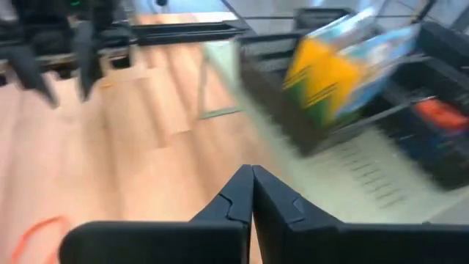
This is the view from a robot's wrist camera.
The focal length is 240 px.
Would the yellow-and-green cardboard crayon box make it through a 10 centimeters-wide passage? Yes or no?
yes

i need the depth for the yellow-and-green cardboard crayon box
Roughly is fine.
That's 19 centimeters.

